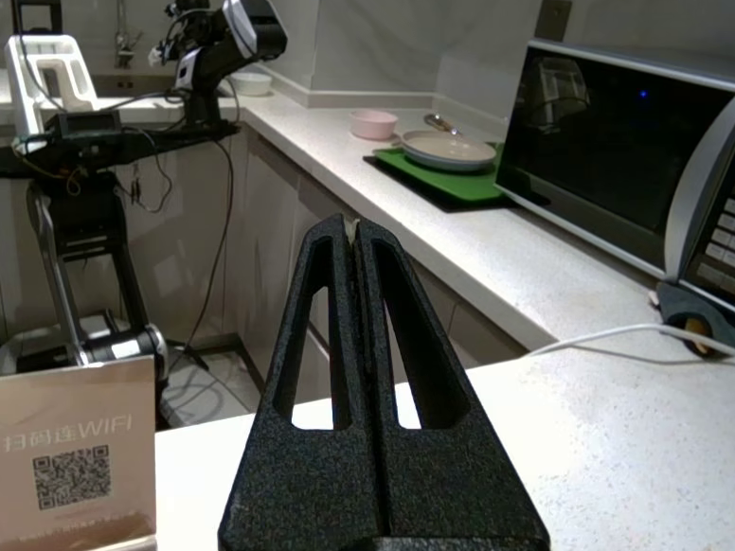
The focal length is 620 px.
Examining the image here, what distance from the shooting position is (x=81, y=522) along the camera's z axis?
14.89 inches

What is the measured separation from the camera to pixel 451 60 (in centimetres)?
175.9

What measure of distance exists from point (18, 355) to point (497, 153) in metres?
1.264

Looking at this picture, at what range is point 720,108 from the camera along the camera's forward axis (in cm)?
77.8

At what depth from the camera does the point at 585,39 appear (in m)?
1.364

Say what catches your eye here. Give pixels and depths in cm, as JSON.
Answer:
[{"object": "WiFi sign", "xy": [68, 461], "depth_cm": 35.4}]

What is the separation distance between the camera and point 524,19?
1505 millimetres

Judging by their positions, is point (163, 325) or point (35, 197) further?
point (163, 325)

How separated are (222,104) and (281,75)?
0.315 metres

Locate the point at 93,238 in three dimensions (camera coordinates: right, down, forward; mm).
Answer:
(-587, -80, 1268)

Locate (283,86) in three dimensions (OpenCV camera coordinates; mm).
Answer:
(-243, -544, 1763)

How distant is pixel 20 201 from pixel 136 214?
0.302 meters

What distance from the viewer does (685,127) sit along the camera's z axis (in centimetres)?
81.7

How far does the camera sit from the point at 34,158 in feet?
3.719

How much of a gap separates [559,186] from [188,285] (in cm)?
120.7

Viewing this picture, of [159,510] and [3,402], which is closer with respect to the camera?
[3,402]

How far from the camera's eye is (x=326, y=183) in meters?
1.242

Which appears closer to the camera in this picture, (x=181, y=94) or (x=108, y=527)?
(x=108, y=527)
